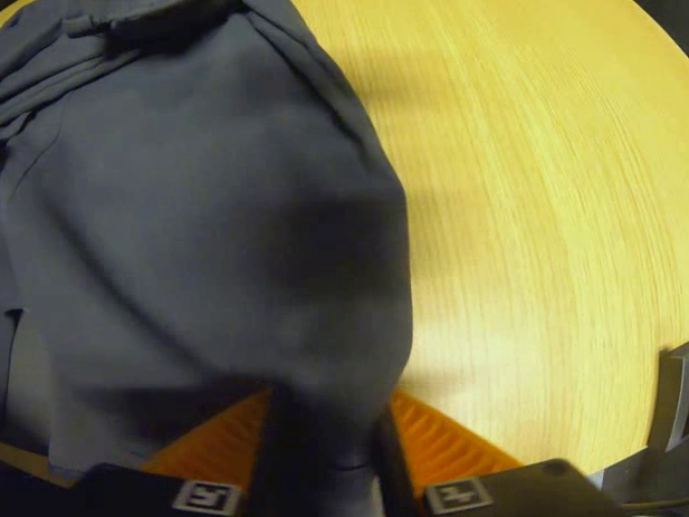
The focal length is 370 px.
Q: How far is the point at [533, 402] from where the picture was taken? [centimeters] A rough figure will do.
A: 13
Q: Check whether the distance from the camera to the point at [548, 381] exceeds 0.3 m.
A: No
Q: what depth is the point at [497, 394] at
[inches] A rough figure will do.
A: 5
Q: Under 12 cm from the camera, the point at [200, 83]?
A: No
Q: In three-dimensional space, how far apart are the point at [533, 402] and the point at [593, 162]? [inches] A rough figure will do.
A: 6
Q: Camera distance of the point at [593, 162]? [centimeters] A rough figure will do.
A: 16
